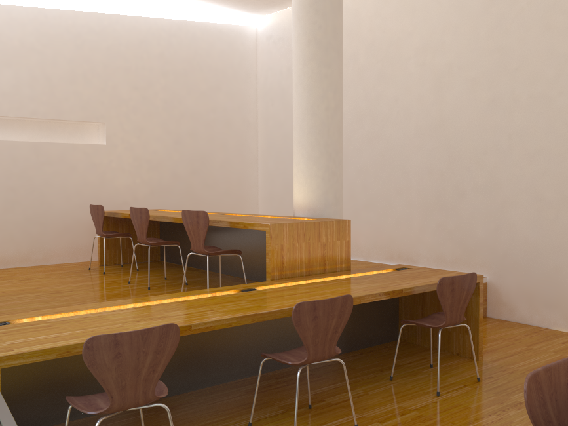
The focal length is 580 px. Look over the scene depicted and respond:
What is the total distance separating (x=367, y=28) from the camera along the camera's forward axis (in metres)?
6.57

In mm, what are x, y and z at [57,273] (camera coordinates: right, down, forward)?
(-2289, 614, 5850)

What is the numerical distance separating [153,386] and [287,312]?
921mm

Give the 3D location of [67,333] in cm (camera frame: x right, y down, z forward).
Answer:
(-93, 52, 248)

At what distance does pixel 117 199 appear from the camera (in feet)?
23.0

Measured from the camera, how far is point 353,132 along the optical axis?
6.79 m

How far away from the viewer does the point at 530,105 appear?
5094 millimetres

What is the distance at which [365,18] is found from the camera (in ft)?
21.6

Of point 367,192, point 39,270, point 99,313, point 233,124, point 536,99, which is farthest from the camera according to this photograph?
point 233,124

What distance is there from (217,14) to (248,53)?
0.66m

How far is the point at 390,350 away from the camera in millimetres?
4352

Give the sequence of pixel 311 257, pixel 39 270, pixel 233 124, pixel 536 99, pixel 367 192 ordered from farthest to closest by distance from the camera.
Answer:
pixel 233 124, pixel 367 192, pixel 39 270, pixel 536 99, pixel 311 257

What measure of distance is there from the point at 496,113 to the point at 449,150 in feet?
1.92

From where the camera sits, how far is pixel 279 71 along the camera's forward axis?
785 cm

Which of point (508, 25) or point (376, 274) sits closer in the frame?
point (376, 274)

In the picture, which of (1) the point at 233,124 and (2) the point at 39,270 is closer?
(2) the point at 39,270

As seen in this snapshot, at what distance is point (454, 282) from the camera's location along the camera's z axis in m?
3.46

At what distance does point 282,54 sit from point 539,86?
12.1ft

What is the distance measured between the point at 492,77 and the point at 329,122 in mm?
1721

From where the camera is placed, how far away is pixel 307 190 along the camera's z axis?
4.81 meters

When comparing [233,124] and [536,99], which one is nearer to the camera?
[536,99]

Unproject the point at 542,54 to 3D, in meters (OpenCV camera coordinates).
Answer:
(2.21, -1.35, 4.99)

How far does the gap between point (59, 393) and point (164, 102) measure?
4.96m
